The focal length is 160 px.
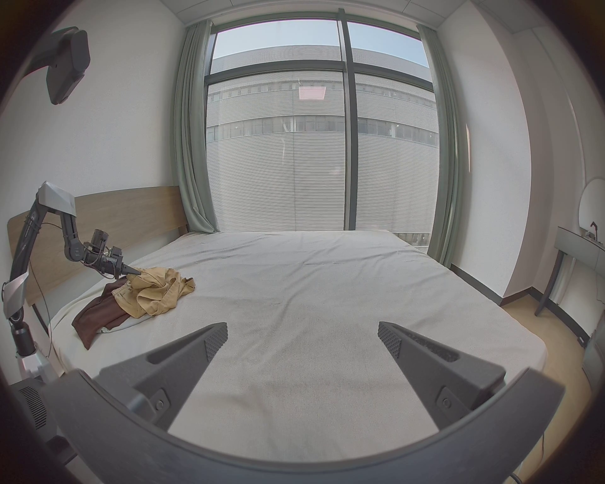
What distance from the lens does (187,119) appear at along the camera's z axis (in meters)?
1.077

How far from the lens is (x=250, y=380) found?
0.271m

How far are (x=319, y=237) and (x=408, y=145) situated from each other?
1.260 metres

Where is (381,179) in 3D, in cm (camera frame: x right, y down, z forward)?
(73.8, -57.6, 136.1)

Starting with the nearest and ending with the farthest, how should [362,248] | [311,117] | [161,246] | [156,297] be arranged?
[156,297] → [362,248] → [161,246] → [311,117]

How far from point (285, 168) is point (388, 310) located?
1.413 m

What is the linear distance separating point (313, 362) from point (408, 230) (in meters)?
1.631

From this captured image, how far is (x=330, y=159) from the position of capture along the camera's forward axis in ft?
4.673

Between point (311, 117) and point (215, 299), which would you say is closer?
point (215, 299)

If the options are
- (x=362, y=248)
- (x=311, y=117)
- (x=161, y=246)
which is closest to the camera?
(x=362, y=248)

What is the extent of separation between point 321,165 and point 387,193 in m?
0.669

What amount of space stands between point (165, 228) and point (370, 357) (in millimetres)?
1624

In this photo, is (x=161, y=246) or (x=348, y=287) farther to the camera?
(x=161, y=246)

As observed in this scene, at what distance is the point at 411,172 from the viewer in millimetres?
1324

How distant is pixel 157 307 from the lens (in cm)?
42.6

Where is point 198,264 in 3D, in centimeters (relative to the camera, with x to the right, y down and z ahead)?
(-56.5, 12.4, 79.5)

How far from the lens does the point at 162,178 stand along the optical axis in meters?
1.136

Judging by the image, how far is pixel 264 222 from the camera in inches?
62.44

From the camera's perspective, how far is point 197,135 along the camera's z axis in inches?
44.99

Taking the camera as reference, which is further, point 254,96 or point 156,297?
point 254,96

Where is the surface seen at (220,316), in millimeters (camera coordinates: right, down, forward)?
(-258, 236, 458)

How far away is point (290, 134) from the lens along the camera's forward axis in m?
1.355

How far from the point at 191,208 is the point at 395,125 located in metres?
2.062
